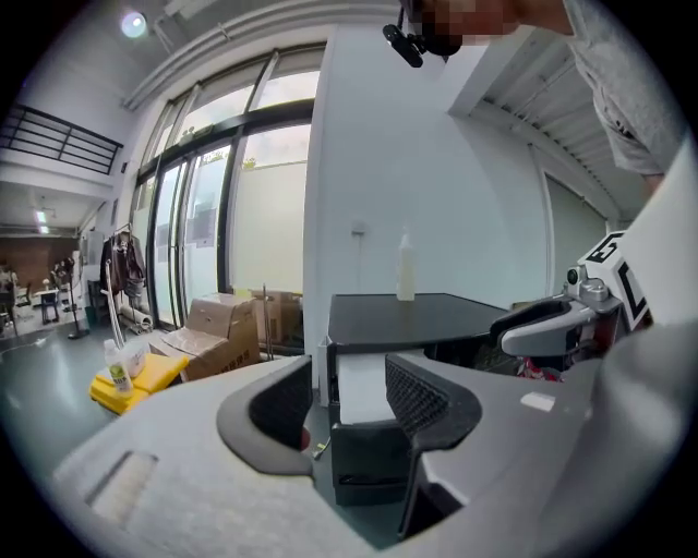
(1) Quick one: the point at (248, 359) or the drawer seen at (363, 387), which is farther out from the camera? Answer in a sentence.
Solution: The point at (248, 359) lies farther out.
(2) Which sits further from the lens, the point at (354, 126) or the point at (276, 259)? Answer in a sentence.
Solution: The farther one is the point at (276, 259).
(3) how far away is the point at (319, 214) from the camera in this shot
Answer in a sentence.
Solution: The depth is 1060 millimeters.
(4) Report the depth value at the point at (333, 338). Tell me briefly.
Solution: Close to 306 millimeters.
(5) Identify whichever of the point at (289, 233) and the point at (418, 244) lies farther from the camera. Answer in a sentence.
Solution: The point at (289, 233) is deeper.
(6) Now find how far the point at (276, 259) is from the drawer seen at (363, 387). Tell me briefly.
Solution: Estimated: 1435 millimeters.
